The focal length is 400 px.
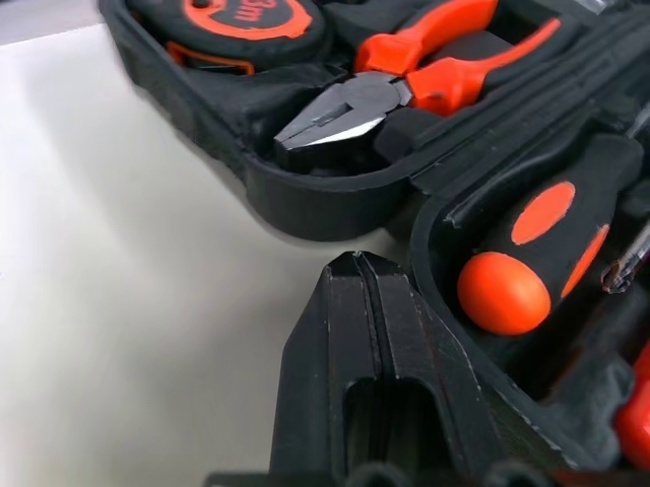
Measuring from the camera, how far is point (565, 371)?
0.288ft

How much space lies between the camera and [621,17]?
6.19 inches

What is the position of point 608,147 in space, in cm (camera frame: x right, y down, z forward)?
(8.9, -3.1, 12.3)

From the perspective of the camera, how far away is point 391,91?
125 mm

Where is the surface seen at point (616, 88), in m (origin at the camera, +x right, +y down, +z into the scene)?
(0.102, -0.055, 0.137)

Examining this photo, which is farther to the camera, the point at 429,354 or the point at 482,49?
the point at 482,49

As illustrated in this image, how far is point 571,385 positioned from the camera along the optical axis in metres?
0.084

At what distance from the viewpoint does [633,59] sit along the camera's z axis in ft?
0.471

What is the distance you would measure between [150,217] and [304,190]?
0.163 ft

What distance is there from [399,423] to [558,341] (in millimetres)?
63

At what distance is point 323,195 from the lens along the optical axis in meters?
0.095

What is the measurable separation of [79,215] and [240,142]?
52mm

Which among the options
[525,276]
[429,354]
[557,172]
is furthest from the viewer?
[557,172]

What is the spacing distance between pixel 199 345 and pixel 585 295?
10.2cm

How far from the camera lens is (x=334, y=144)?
0.368 ft

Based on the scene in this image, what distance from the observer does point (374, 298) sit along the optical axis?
7.4 cm

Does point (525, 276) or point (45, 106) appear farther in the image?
point (45, 106)
